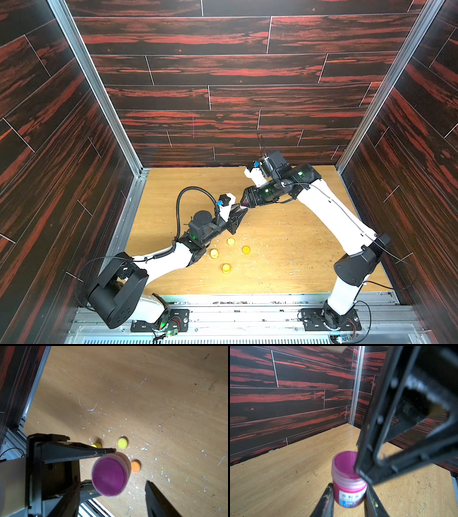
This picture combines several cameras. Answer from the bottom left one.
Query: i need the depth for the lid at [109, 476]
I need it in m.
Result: 0.096
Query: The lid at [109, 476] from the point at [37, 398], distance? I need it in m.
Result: 0.569
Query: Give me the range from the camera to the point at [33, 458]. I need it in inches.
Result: 5.1
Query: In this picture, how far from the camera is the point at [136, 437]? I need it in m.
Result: 0.357
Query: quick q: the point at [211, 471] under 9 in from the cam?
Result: No.
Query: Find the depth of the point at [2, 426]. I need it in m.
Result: 0.551
